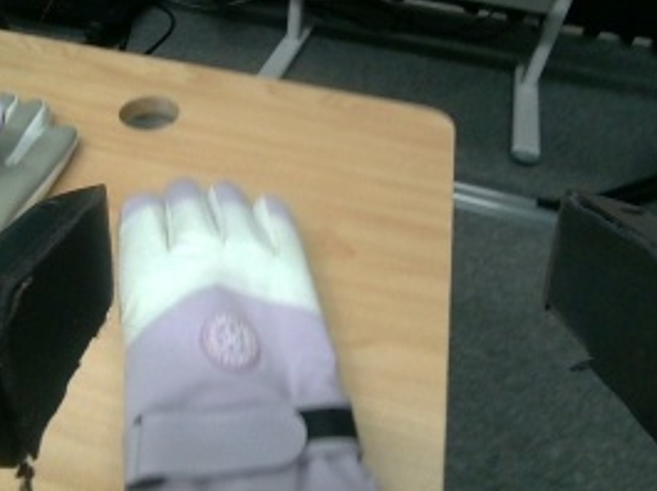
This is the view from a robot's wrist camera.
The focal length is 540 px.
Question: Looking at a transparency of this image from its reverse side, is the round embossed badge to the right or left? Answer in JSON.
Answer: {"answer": "right"}

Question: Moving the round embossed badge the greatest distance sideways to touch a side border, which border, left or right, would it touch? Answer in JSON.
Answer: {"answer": "right"}

